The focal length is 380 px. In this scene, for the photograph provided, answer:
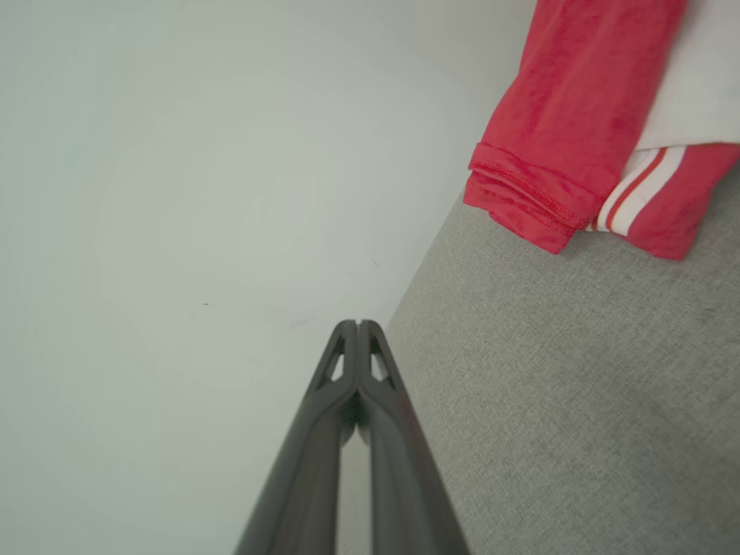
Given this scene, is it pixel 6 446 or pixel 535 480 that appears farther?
pixel 6 446

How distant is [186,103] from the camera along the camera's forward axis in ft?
1.316

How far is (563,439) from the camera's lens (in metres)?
0.185

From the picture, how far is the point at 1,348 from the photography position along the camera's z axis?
0.429 m

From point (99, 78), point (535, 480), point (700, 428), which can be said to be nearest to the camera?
point (700, 428)

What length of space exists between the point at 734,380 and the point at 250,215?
1.401 ft

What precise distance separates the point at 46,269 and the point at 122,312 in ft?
0.310

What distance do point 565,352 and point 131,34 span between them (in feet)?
1.604

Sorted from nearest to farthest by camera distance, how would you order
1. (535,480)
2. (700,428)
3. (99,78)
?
(700,428)
(535,480)
(99,78)

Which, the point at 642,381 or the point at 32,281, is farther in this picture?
the point at 32,281

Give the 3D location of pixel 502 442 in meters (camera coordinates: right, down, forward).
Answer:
(0.076, 0.095, 0.218)

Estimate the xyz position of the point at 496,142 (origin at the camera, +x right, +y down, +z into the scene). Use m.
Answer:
(0.071, -0.076, 0.216)

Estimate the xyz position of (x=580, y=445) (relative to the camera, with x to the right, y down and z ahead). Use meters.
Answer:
(0.097, 0.078, 0.176)

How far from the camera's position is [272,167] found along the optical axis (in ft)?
1.437

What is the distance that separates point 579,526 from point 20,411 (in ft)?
1.977

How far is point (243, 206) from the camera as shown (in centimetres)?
44.0

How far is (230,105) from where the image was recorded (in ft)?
1.355

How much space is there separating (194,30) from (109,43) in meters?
0.087

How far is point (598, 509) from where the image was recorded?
15.7cm

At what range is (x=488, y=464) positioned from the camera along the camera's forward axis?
0.730 feet

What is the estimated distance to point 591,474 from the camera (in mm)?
165

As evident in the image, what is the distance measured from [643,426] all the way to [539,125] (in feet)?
0.478

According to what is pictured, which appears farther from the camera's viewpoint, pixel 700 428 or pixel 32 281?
pixel 32 281
